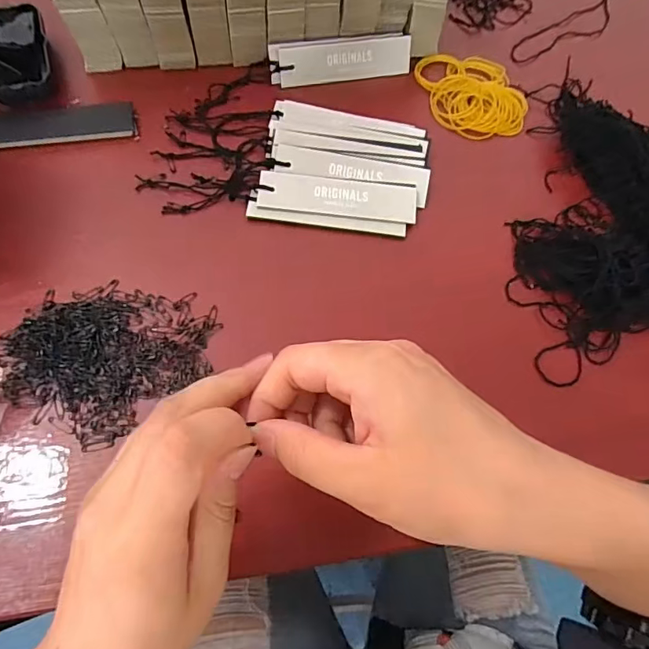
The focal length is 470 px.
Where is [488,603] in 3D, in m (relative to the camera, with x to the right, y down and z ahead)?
(0.160, 0.272, 0.461)

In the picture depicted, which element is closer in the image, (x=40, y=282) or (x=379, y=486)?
(x=379, y=486)

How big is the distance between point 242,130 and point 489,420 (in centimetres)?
33.8

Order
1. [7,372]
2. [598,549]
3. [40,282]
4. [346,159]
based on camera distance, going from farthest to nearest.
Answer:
[346,159]
[40,282]
[7,372]
[598,549]

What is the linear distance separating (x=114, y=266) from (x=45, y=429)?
0.123m

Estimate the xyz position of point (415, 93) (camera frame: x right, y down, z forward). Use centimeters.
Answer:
(8.6, -21.9, 44.7)

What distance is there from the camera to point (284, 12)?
409 mm

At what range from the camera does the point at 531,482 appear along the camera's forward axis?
6.56 inches

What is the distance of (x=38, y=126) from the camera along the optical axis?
400mm

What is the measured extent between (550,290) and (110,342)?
1.053 feet

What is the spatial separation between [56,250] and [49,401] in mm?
119

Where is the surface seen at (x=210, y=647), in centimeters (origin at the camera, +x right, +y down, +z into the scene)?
(-10.2, 28.9, 42.2)

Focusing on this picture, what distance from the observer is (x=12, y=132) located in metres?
0.391

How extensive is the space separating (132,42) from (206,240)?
0.693 ft

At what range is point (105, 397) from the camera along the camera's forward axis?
30.6 cm

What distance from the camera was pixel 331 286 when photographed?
351 millimetres

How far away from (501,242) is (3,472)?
381mm

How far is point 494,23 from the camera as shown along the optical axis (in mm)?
506

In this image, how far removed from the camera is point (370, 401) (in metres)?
0.172

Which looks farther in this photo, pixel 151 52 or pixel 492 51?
pixel 492 51

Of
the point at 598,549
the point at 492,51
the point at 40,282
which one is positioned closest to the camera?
the point at 598,549

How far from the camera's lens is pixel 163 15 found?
1.315ft

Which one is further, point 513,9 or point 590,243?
point 513,9
